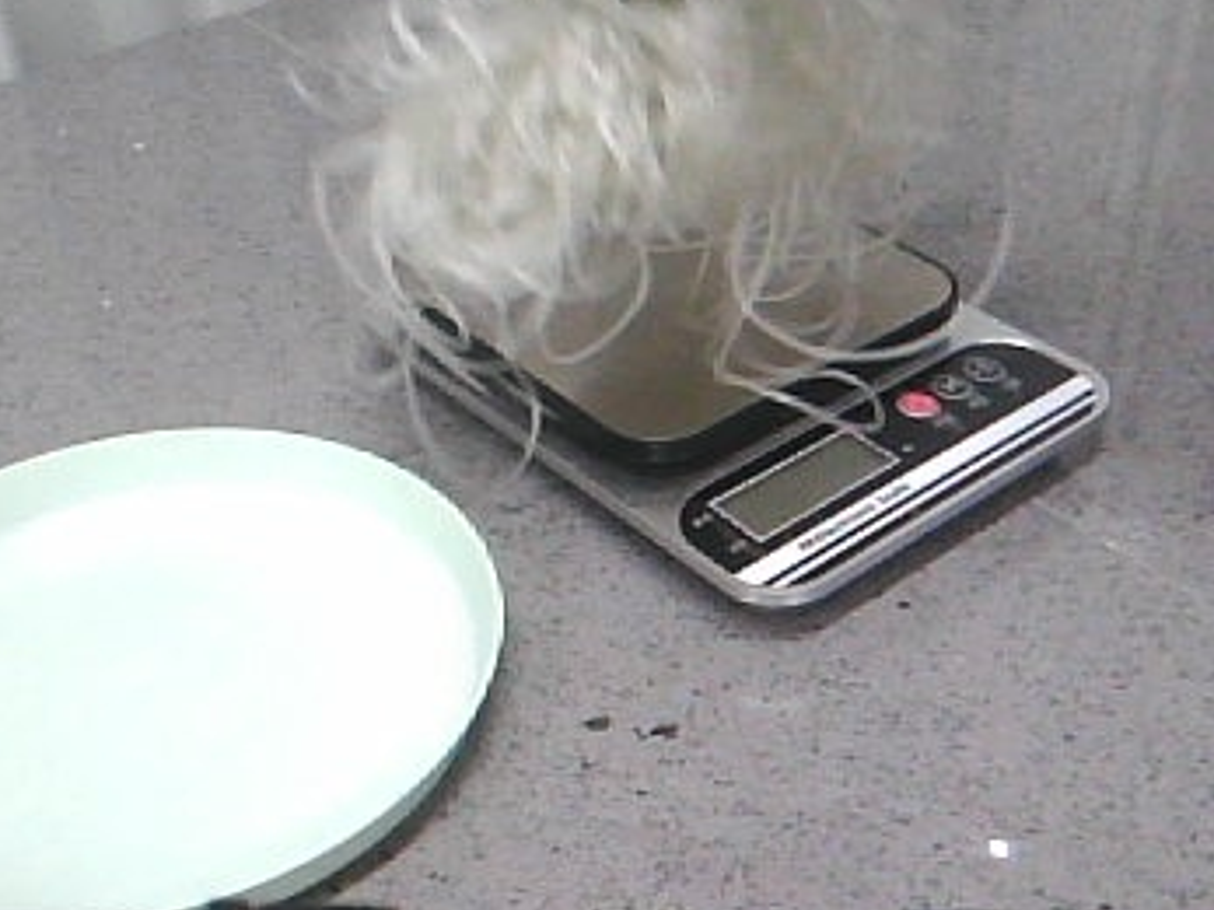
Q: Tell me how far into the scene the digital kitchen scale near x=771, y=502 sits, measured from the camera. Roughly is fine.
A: Approx. 18 inches
